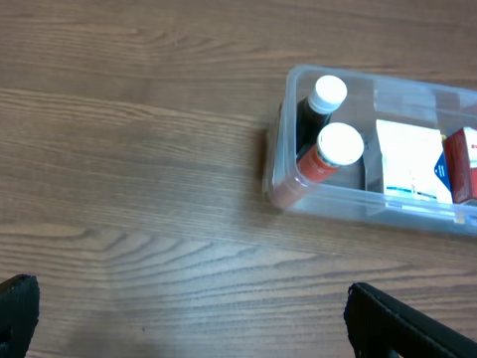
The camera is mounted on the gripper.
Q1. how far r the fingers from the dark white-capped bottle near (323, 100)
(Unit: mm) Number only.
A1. 250

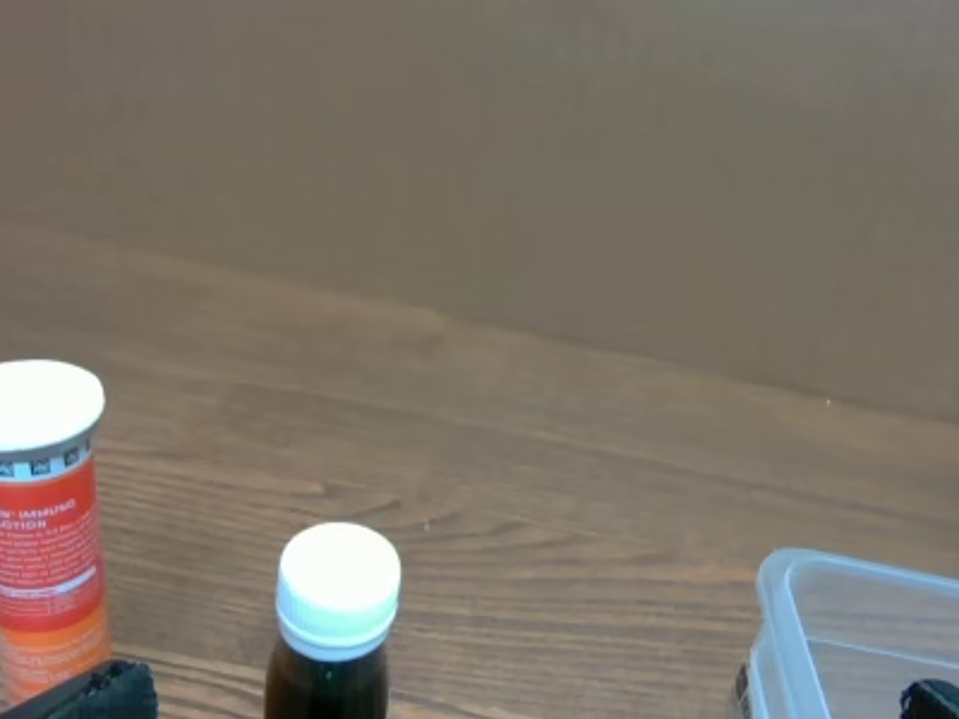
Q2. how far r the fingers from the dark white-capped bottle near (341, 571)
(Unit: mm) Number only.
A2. 94

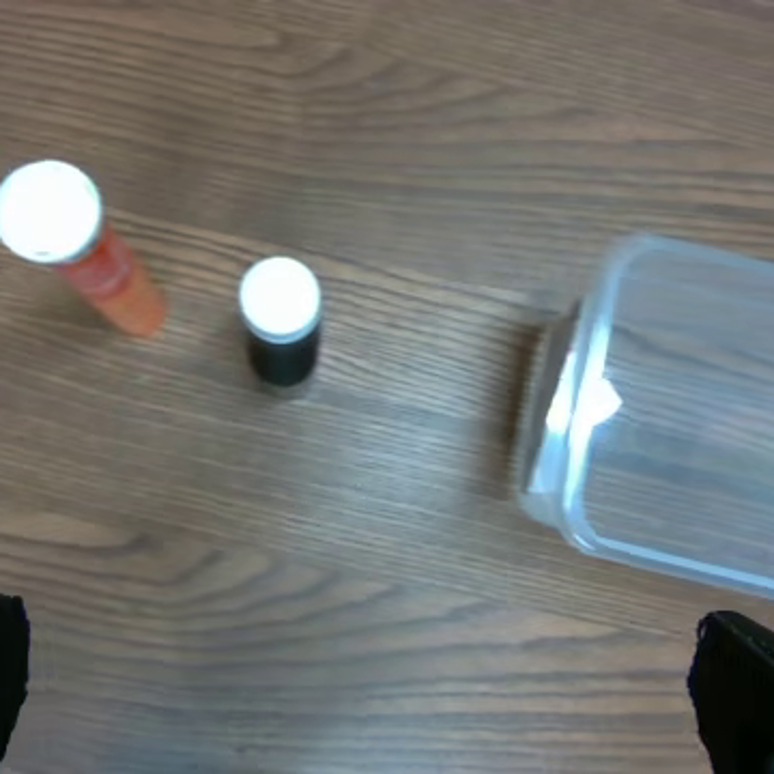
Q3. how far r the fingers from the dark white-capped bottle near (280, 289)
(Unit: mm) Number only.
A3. 178

